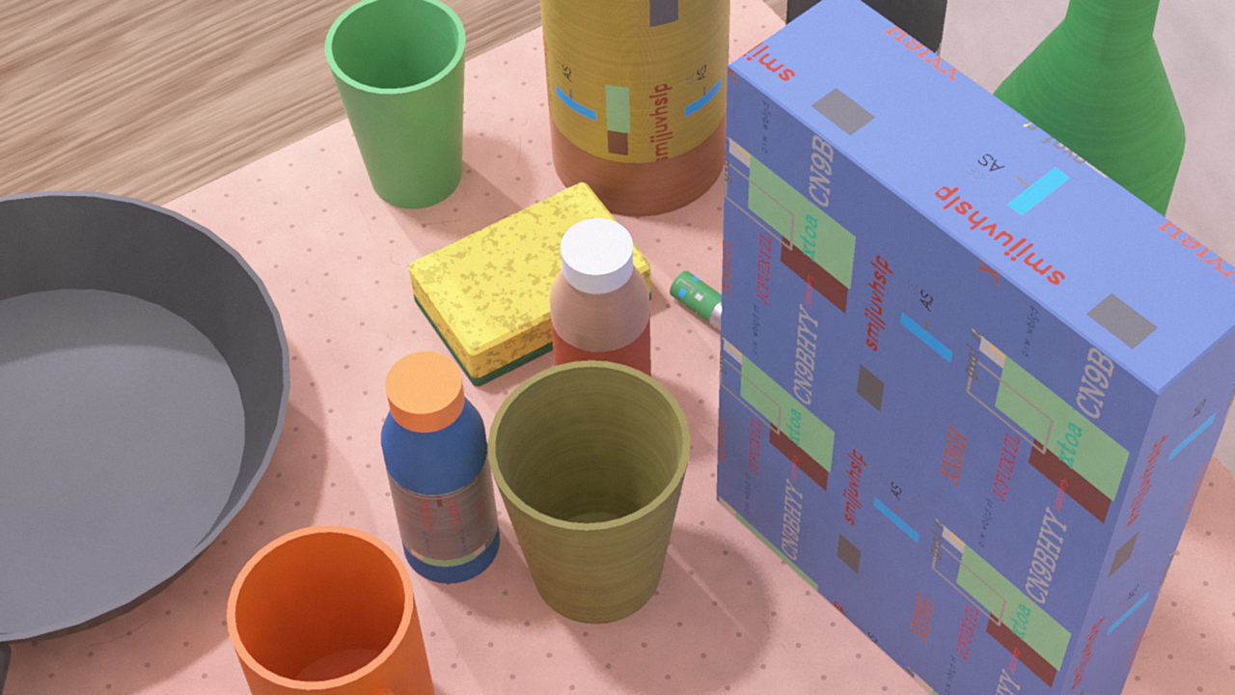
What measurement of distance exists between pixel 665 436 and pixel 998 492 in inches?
6.72

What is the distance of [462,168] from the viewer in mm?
1026

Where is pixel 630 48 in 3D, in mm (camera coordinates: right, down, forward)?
(6, -133, 910)

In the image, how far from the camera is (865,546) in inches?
32.08

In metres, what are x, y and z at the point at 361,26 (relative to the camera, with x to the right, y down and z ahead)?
(-0.122, -0.152, 0.971)

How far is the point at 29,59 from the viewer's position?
232.9 centimetres

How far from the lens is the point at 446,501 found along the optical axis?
832 mm

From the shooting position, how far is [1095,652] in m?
0.756

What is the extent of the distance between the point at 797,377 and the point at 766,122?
0.416 ft

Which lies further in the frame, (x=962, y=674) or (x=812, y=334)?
(x=962, y=674)

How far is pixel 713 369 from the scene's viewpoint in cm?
94.9

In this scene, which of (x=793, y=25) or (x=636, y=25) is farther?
(x=636, y=25)

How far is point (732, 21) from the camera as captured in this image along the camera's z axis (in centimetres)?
108.2

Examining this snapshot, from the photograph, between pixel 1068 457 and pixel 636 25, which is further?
pixel 636 25

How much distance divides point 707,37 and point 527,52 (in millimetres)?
172

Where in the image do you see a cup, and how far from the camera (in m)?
(591, 474), 0.881 m

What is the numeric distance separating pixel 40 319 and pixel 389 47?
0.691 feet

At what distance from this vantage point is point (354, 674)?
0.750 meters
